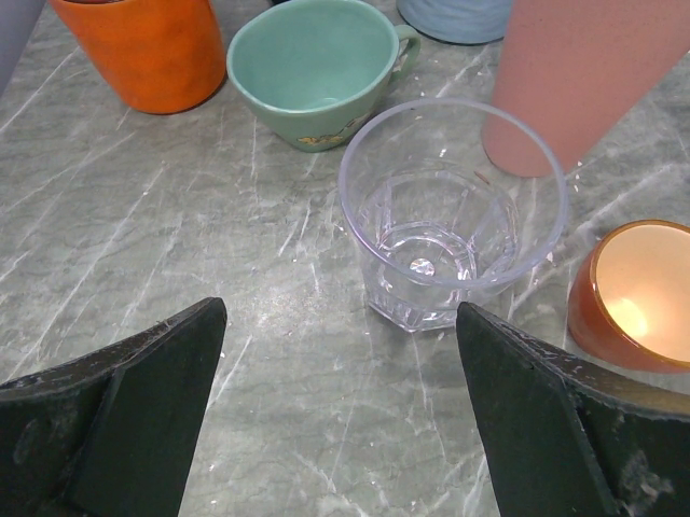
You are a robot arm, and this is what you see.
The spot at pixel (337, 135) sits 246 mm from the camera.
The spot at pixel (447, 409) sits 206 mm from the camera.
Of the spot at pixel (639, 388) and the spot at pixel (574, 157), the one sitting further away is the spot at pixel (574, 157).
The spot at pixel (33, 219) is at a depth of 260 mm.
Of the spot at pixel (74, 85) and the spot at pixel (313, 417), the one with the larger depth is the spot at pixel (74, 85).
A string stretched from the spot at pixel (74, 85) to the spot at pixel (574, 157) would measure 345 mm.
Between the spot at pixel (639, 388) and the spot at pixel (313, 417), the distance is 155 mm.
